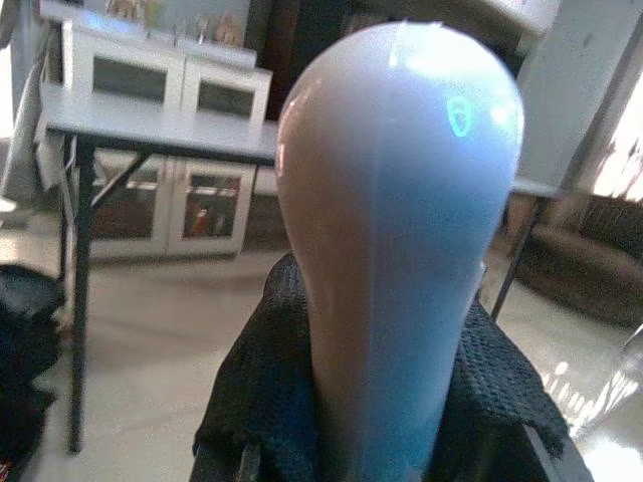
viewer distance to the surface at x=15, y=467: 722 millimeters
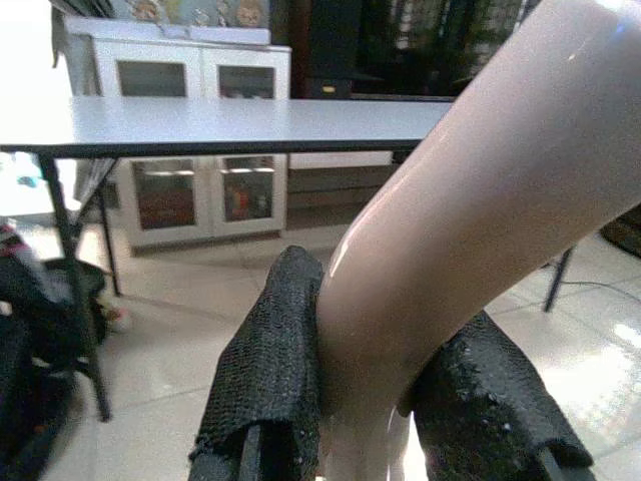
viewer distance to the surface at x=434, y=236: 55 millimeters
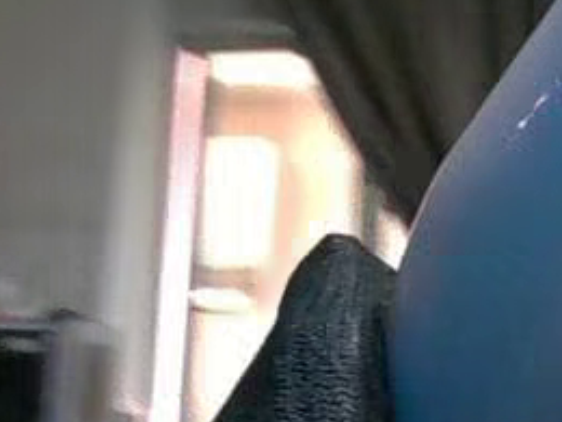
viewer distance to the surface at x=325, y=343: 66 millimeters
